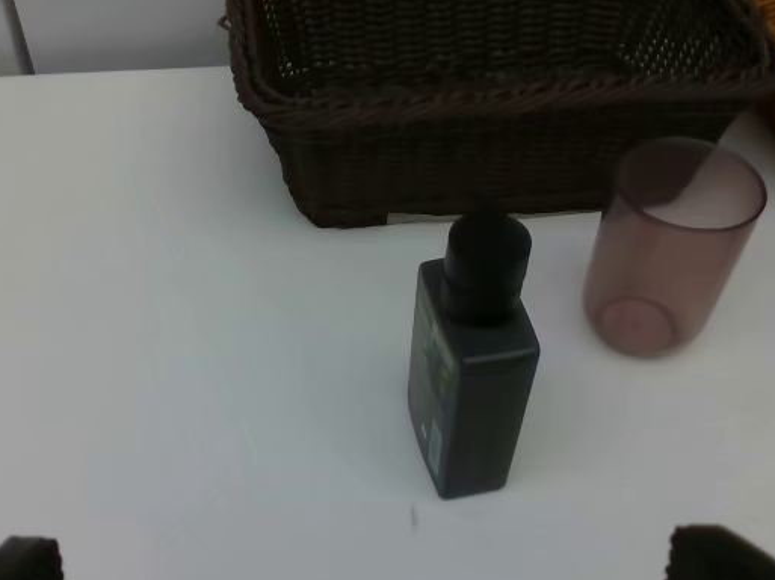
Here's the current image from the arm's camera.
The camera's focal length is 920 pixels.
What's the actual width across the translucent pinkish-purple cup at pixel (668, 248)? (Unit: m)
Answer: about 0.064m
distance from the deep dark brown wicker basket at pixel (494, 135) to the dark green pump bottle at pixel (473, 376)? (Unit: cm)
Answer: about 18.2cm
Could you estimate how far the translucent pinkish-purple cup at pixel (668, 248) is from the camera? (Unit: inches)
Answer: about 16.6in
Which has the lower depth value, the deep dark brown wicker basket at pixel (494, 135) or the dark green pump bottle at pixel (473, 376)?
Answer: the dark green pump bottle
